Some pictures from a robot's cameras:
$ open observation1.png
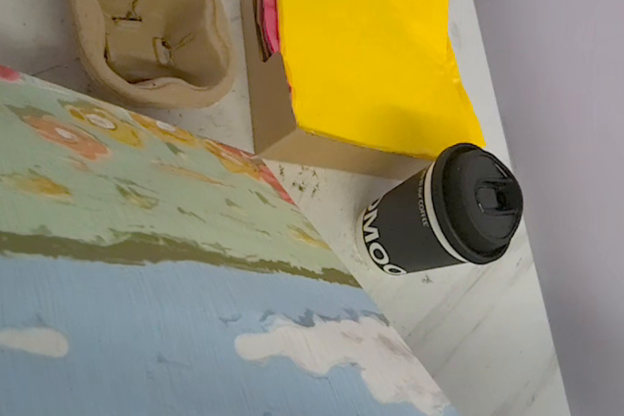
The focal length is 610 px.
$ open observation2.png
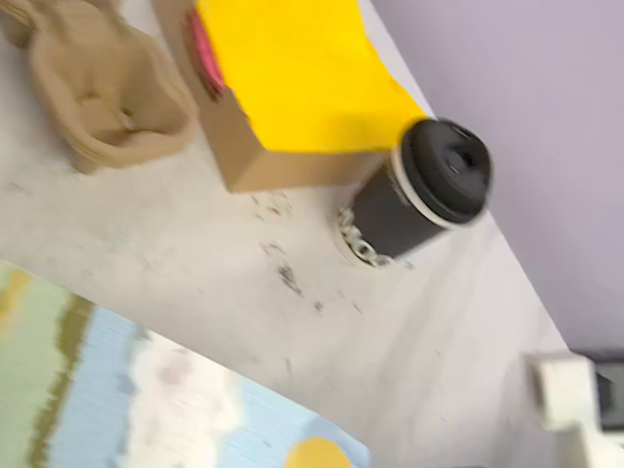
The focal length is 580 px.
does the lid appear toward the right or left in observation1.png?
right
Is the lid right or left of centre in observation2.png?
right
